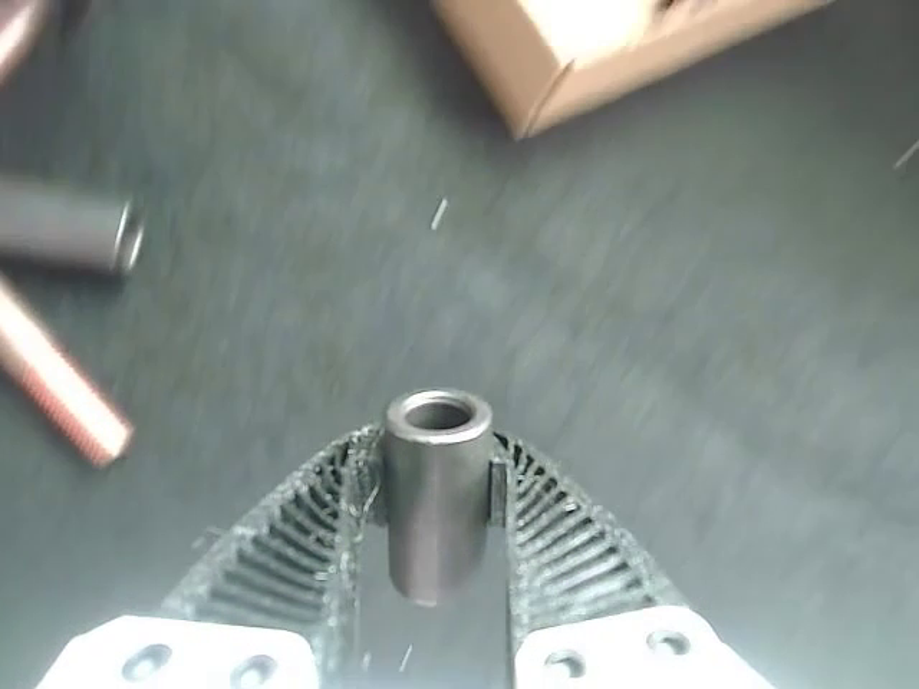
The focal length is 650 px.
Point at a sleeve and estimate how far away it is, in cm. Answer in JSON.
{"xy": [432, 503], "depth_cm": 11.7}
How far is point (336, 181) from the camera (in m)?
0.184
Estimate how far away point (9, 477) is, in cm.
15.1
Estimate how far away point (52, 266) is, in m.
0.161
